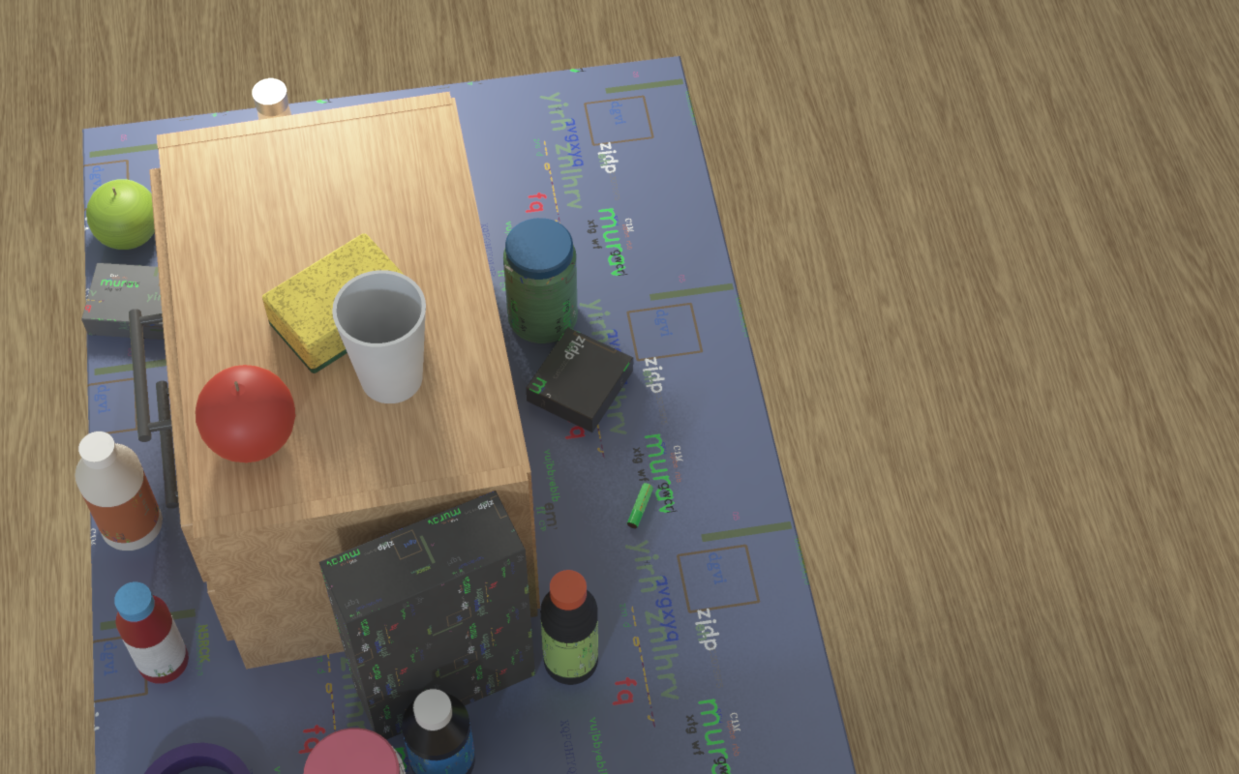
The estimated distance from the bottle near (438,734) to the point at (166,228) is 0.5 m.
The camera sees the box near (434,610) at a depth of 1.5 m.
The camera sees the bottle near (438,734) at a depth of 1.5 m.
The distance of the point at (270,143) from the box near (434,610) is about 0.5 m.
